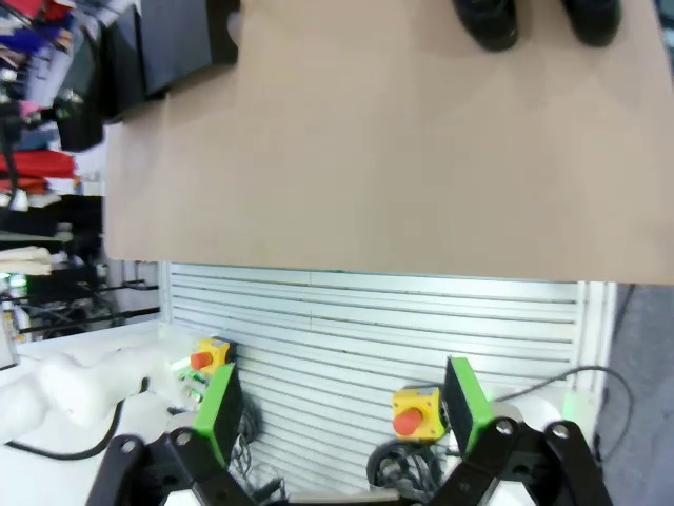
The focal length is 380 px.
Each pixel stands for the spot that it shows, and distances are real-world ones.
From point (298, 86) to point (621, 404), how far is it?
139.8 centimetres

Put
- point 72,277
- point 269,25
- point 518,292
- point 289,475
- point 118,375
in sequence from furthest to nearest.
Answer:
point 72,277 → point 289,475 → point 118,375 → point 269,25 → point 518,292

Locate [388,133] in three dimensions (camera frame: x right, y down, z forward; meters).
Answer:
(0.067, -0.167, 0.481)

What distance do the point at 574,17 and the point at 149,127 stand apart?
2.750 ft

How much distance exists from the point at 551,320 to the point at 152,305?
2.451 meters

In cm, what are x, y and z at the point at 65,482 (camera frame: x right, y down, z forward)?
(-82.0, 66.9, 80.1)

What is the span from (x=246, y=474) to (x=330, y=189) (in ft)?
2.550

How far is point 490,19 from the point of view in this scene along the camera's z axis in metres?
0.325

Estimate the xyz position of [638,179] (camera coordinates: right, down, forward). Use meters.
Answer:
(0.335, -0.090, 0.325)

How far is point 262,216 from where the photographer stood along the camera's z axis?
23.70 inches

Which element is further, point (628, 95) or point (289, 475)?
point (289, 475)

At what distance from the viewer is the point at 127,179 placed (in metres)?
0.830

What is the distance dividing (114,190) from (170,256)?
31.9cm

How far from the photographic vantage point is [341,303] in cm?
69.9

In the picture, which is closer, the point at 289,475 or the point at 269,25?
the point at 269,25

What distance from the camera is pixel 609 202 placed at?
0.347m

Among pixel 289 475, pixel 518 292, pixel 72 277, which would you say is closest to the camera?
pixel 518 292

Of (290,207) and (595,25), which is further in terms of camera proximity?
(290,207)

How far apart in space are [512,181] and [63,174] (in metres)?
1.994

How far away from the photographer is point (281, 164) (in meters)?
0.576

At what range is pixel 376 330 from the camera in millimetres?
665

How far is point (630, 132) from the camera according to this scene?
1.061ft

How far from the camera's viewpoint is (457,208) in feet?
1.454
